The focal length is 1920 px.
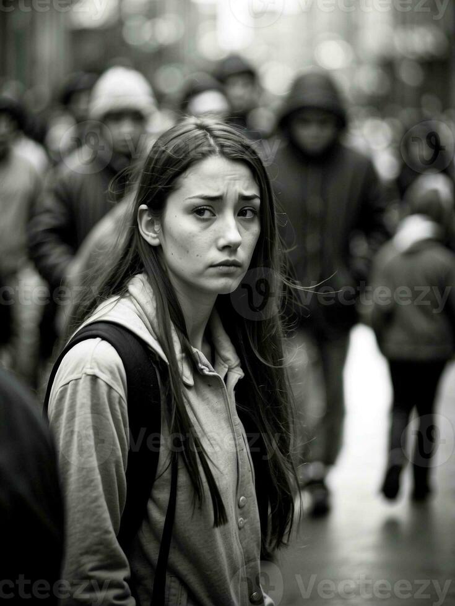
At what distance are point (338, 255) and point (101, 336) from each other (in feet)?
25.5

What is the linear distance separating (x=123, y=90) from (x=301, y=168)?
151 centimetres

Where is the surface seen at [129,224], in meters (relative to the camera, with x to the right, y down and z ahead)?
(-0.26, -0.21, 5.12)

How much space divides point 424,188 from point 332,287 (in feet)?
3.96

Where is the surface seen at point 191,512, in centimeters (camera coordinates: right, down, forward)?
(-8, 49, 444)

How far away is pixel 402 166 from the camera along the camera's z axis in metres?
22.3

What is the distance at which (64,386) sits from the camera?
4.21 metres

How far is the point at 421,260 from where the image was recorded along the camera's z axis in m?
12.4

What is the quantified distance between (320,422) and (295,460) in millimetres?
6651

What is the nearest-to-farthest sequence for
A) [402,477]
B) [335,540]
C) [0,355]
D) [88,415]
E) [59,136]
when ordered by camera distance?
[88,415] → [335,540] → [402,477] → [0,355] → [59,136]

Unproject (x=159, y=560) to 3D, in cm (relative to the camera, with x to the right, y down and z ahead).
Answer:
(-16, 59, 439)

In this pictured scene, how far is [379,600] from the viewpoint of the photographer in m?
9.02

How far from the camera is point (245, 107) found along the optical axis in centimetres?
1622

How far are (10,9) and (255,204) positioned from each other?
47657 mm

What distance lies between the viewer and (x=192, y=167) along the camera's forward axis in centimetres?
480

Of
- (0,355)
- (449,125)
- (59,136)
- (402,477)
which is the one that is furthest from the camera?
(449,125)

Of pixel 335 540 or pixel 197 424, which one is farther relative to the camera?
pixel 335 540

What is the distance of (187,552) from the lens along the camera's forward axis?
447 cm

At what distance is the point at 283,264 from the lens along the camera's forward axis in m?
5.87

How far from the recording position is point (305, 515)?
1119cm

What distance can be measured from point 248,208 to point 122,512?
1011 millimetres

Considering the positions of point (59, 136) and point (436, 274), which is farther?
point (59, 136)

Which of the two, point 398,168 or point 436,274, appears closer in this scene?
point 436,274
